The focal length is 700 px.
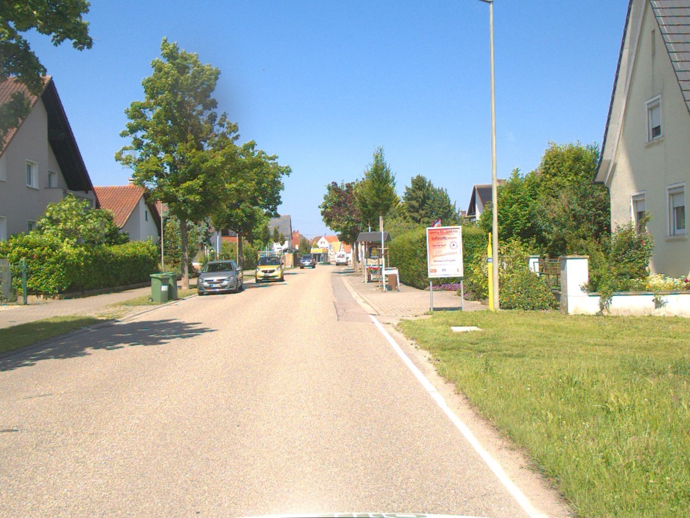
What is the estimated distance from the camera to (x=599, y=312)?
18.0 meters

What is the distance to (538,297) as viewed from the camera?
18.4 meters

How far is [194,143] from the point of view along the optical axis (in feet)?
106

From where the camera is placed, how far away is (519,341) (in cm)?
1206

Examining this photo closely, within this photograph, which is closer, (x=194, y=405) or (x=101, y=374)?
(x=194, y=405)

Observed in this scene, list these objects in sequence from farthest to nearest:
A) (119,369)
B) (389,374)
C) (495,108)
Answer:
1. (495,108)
2. (119,369)
3. (389,374)

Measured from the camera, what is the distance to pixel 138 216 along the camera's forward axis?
53698mm

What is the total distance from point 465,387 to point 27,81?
1049cm

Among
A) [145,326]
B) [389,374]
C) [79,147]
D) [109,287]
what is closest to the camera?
[389,374]

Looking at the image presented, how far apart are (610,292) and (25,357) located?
44.9 feet

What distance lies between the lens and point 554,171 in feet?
101

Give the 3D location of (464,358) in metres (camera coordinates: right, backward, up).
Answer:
(1.79, -10.51, -1.43)

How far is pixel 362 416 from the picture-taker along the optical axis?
6.78m

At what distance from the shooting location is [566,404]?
249 inches

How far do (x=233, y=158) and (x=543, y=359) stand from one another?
24179 millimetres

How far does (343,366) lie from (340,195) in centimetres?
4215

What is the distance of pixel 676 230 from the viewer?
68.9 ft

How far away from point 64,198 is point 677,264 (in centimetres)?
2831

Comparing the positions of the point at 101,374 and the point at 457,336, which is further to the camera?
the point at 457,336

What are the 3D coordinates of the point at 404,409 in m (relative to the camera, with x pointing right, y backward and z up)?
(0.61, -7.18, -1.47)

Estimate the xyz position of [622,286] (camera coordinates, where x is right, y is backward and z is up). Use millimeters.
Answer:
(7523, -18965, -703)

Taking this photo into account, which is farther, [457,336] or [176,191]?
[176,191]

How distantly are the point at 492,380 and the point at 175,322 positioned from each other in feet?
37.5
